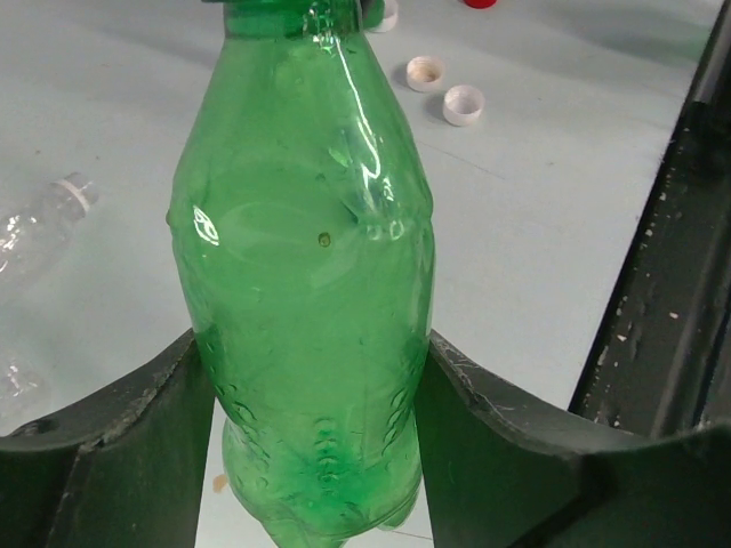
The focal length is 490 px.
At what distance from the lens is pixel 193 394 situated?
10.9 centimetres

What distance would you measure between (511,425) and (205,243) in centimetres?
6.1

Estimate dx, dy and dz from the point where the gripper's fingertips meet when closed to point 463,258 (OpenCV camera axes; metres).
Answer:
(0.083, -0.029, 0.205)

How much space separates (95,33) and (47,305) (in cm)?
28.3

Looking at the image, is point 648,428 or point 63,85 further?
point 63,85

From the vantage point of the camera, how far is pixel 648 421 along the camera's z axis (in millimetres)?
306

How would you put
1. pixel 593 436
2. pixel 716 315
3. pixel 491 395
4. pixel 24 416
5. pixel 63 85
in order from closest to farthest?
pixel 593 436
pixel 491 395
pixel 24 416
pixel 716 315
pixel 63 85

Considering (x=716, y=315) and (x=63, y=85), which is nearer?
(x=716, y=315)

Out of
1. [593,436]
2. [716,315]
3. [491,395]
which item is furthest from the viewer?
[716,315]

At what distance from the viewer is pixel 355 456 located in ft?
0.374

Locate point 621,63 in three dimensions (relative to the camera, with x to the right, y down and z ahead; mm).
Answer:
(213, -176, 426)

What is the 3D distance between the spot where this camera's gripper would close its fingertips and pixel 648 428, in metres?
0.251

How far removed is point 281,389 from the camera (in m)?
0.101

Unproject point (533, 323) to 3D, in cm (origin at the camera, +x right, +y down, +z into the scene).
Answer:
(11.1, 3.3, 33.4)

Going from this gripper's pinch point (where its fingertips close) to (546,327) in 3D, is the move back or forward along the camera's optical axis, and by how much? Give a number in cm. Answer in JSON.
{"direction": "forward", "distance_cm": 18.5}

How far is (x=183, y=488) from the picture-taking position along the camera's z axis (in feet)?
0.334

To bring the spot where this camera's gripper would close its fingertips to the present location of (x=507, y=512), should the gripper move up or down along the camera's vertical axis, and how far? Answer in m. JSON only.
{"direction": "down", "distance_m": 0.018}

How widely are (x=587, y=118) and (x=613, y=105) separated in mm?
25

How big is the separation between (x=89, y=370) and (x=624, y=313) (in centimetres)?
36.1

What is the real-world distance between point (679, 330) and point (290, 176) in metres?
0.329

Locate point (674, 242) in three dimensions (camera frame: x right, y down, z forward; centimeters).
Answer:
(21.2, -2.2, 35.5)

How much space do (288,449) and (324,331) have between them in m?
0.034

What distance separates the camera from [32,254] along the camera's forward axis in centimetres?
33.1

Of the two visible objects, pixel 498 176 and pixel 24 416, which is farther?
pixel 498 176

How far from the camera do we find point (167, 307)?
33.9cm

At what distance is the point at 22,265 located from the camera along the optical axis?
33.1 centimetres

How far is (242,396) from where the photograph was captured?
105 mm
